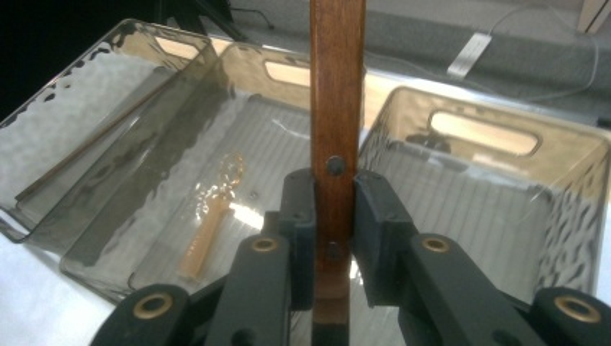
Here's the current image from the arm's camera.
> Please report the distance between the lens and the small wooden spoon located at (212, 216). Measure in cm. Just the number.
31.3
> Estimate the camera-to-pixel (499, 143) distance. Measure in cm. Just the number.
26.6
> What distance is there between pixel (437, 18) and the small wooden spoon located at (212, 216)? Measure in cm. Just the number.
159.5
